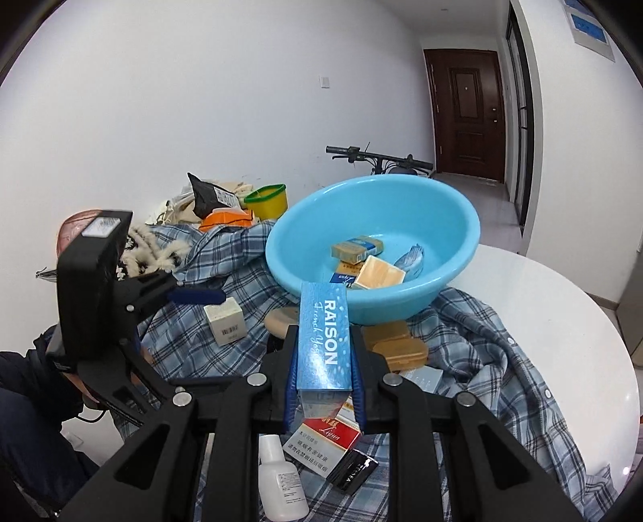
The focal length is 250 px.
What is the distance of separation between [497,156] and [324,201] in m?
4.00

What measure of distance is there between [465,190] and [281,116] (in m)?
2.88

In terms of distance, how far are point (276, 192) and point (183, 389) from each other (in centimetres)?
67.3

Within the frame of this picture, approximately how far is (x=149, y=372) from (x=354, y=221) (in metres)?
0.42

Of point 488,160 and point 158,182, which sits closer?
point 158,182

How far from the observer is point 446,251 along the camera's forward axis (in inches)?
13.83

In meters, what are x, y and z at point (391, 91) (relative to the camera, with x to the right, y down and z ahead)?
(0.691, -1.710, 1.859)

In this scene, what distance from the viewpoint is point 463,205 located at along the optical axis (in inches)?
11.77

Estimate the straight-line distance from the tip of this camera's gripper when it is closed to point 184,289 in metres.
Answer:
0.16

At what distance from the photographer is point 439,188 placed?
0.35 m

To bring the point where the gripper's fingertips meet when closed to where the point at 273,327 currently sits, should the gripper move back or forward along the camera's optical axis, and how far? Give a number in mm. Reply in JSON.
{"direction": "forward", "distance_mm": 159}

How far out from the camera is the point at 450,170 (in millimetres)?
3490

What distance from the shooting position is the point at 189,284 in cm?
39.3

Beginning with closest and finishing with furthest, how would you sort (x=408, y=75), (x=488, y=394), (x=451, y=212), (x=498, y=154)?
(x=488, y=394)
(x=451, y=212)
(x=408, y=75)
(x=498, y=154)

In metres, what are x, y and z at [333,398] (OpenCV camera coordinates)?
(0.006, 0.054, 0.093)

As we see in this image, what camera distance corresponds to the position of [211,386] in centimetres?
13.8

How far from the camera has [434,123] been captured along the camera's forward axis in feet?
10.38

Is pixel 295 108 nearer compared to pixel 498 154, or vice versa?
pixel 295 108

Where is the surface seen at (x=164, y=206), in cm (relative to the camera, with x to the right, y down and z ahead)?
(-50.7, -20.4, 67.3)

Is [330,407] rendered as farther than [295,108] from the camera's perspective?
No

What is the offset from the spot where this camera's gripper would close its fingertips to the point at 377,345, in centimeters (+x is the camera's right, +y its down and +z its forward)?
(6.6, 5.3, 14.3)

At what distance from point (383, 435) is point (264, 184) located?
3.525 ft

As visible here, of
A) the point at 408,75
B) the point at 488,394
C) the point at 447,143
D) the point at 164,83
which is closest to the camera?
the point at 488,394

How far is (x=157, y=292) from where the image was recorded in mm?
194

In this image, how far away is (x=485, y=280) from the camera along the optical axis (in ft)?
1.23

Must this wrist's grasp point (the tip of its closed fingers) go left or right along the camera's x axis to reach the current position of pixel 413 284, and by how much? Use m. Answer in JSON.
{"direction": "right", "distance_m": 0.089}

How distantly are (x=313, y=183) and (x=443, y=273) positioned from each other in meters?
1.23
